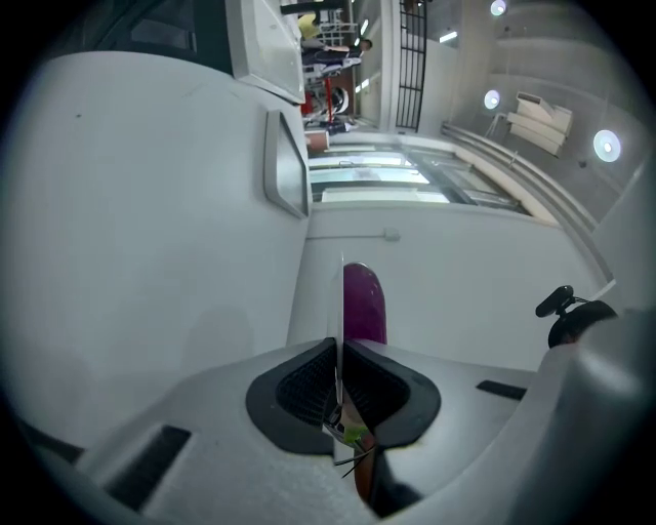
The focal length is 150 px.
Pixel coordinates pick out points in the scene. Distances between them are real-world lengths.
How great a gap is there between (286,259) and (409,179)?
8.813 ft

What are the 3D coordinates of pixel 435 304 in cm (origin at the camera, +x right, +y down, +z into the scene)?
(53.3, 21.6, 69.5)

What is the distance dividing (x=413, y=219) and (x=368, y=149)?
3559mm

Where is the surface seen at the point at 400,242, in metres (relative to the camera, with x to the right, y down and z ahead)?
(0.442, -0.125, 0.941)

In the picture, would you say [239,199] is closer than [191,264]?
No

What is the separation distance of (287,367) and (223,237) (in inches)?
9.02

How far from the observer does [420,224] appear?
3.386 feet

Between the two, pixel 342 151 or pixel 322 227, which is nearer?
pixel 322 227

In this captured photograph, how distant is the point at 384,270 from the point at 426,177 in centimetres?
263.0

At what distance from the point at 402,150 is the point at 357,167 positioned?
2.096 metres

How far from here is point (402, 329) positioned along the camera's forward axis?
640 millimetres

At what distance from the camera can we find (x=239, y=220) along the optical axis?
0.843 ft

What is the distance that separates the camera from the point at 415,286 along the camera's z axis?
0.762 m

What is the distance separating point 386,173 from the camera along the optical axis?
240.0 cm

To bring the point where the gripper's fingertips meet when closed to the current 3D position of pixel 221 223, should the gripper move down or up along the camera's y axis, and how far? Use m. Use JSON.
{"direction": "up", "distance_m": 0.114}

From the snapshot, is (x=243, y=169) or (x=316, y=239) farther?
(x=316, y=239)

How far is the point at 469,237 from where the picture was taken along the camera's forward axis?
3.108 ft

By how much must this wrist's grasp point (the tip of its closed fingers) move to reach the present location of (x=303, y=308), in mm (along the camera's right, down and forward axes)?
(-138, 167, 604)

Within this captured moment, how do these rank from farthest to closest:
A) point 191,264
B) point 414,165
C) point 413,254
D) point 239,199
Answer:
point 414,165, point 413,254, point 239,199, point 191,264

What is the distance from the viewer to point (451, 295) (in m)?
0.712

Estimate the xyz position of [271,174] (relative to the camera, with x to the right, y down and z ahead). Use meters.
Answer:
(-0.146, -0.213, 0.335)

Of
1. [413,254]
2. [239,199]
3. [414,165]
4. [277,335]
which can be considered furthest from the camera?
[414,165]

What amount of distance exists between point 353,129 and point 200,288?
5.322 metres

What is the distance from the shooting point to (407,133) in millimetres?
3771

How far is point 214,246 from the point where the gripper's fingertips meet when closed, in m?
0.211

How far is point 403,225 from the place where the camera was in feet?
3.381

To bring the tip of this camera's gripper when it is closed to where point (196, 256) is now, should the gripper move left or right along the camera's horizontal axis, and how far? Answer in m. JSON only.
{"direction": "left", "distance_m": 0.179}
